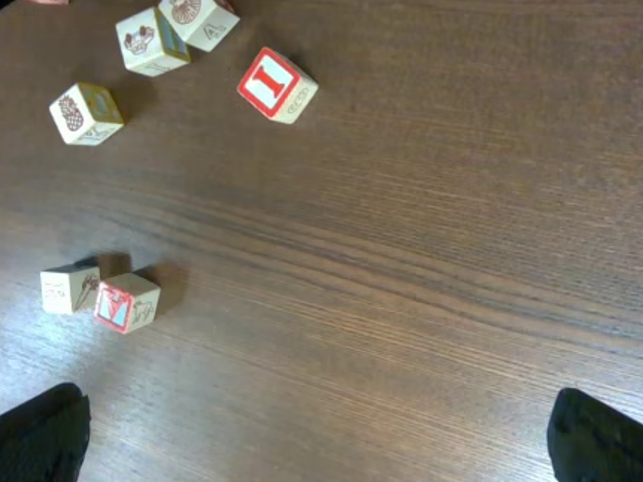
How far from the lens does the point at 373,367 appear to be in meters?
0.308

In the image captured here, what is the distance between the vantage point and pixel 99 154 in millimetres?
359

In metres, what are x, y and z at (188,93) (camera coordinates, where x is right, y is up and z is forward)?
(-0.091, 0.101, 0.327)

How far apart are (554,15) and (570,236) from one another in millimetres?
116

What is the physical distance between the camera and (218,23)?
0.971 feet

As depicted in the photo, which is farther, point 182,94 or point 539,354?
point 182,94

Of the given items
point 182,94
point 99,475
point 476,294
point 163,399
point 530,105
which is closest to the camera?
point 530,105

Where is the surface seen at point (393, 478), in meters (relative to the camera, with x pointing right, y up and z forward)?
(0.046, -0.153, 0.314)

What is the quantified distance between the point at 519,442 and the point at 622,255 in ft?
0.398

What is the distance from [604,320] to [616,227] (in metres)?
0.050

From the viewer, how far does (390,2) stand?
276 millimetres

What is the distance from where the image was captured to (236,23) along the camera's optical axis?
0.307 m

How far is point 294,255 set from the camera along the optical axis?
316 millimetres

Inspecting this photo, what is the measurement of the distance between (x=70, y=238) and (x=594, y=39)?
377 millimetres

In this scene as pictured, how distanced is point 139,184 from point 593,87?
294 mm

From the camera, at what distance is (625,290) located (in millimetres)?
255

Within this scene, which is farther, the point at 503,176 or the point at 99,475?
the point at 99,475

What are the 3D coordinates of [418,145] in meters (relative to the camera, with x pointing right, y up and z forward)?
(0.056, 0.056, 0.281)

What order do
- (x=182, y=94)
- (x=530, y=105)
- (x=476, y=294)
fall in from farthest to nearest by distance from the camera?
1. (x=182, y=94)
2. (x=476, y=294)
3. (x=530, y=105)

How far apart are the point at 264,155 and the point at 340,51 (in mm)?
80

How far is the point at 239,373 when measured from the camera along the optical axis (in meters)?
0.342

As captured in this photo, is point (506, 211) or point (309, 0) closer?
point (506, 211)

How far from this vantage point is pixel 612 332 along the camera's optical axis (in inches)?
10.22
